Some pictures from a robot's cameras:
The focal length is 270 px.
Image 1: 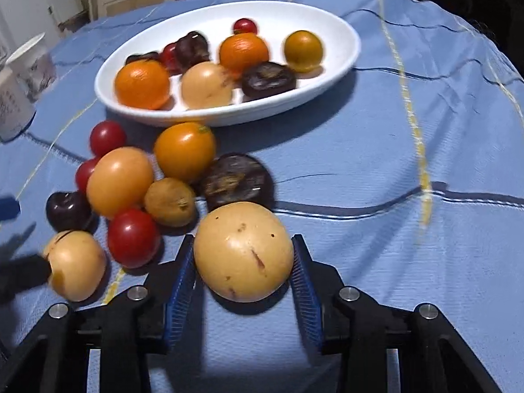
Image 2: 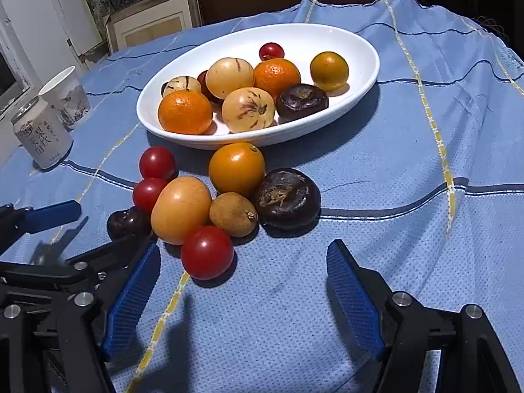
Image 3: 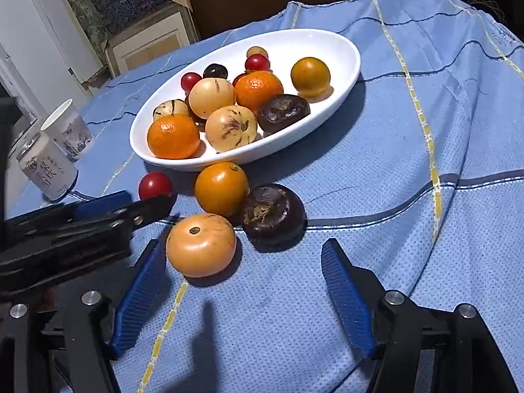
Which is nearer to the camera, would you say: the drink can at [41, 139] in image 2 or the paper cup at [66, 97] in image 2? The drink can.
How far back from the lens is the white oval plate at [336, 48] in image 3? 267 millimetres.
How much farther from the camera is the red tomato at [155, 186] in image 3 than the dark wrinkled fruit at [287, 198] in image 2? 61 millimetres.
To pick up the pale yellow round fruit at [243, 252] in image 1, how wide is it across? 39 millimetres.
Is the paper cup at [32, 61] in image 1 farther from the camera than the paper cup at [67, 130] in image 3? No.
